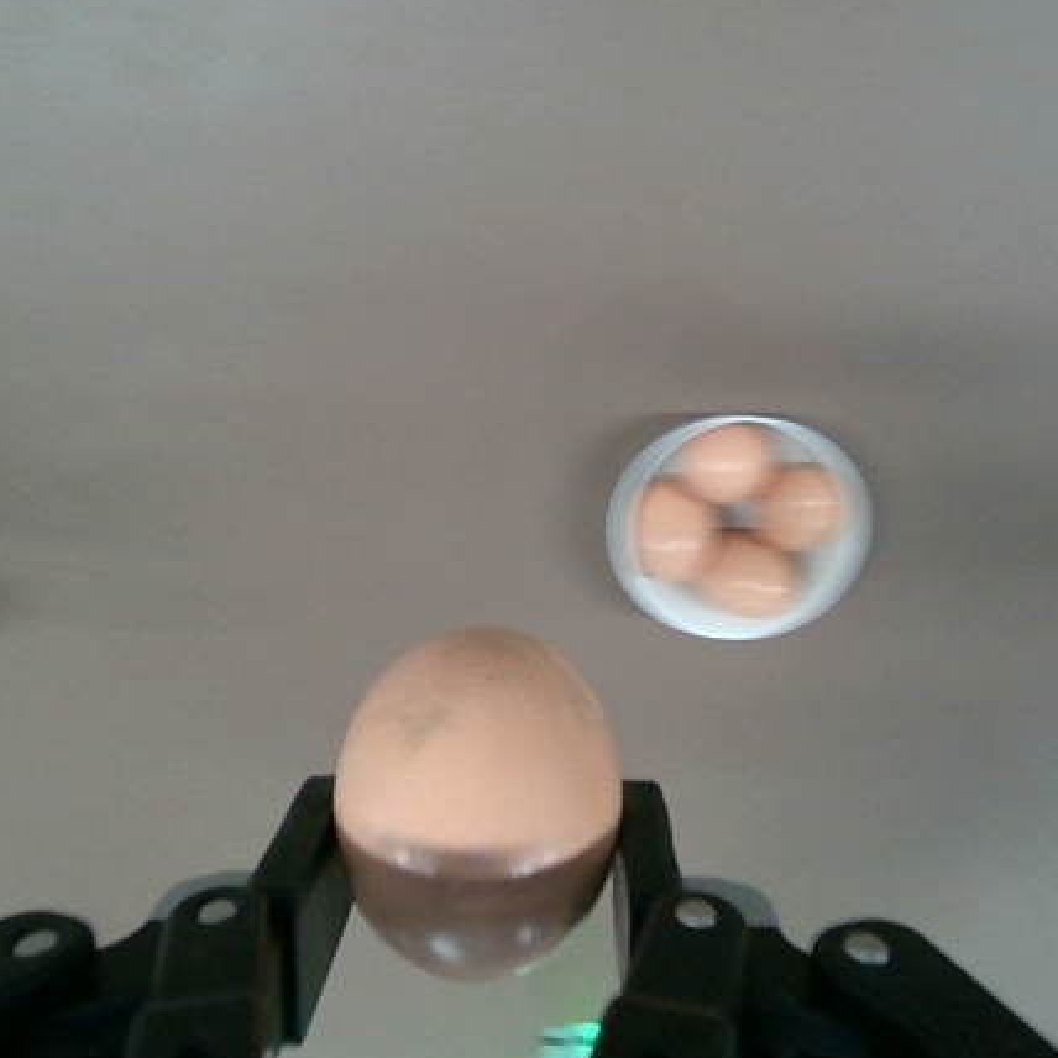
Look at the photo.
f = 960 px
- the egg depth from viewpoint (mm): 140
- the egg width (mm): 43
